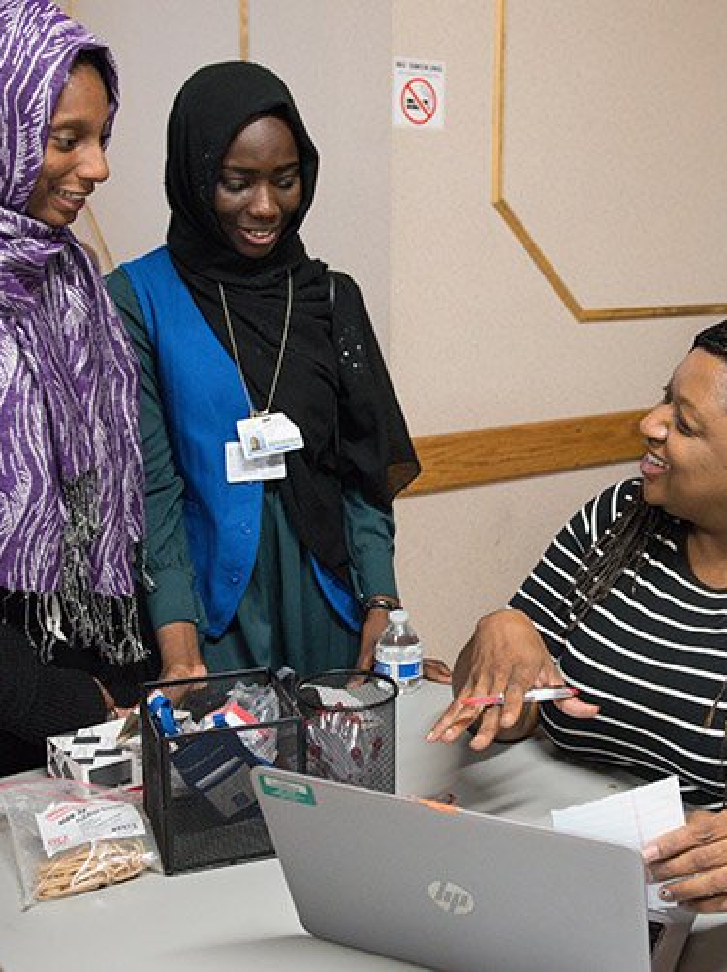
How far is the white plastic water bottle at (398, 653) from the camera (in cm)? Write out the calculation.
Endpoints: (401, 608), (401, 688)
Real size ≈ 12.2 cm
Size in the image = 688 - 608 = 80 px
Focal length ≈ 1250 px
Distance = focal length · real size / size in the image = 1250 · 12.2 / 80 = 190.6 cm
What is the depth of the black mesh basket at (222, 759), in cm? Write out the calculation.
Endpoints: (223, 674), (223, 867)
Real size ≈ 20.5 cm
Size in the image = 867 - 674 = 193 px
Distance = focal length · real size / size in the image = 1250 · 20.5 / 193 = 132.8 cm
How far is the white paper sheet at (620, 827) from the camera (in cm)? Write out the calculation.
Endpoints: (550, 818), (686, 818)
Real size ≈ 12.9 cm
Size in the image = 686 - 550 = 136 px
Distance = focal length · real size / size in the image = 1250 · 12.9 / 136 = 118.6 cm
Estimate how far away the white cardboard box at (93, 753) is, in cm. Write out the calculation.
Endpoints: (45, 753), (139, 753)
Real size ≈ 11.1 cm
Size in the image = 139 - 45 = 94 px
Distance = focal length · real size / size in the image = 1250 · 11.1 / 94 = 147.6 cm
